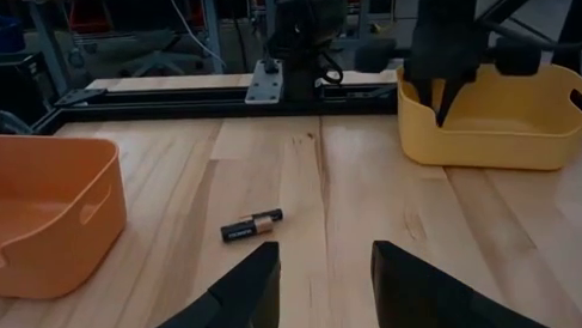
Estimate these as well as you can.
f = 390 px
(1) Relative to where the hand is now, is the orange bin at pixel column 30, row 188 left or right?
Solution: left
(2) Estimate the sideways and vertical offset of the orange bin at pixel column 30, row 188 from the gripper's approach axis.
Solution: You'd move 11.0 in left and 3.1 in down.
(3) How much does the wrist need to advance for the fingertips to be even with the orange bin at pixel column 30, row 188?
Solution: Something like 11.1 in.
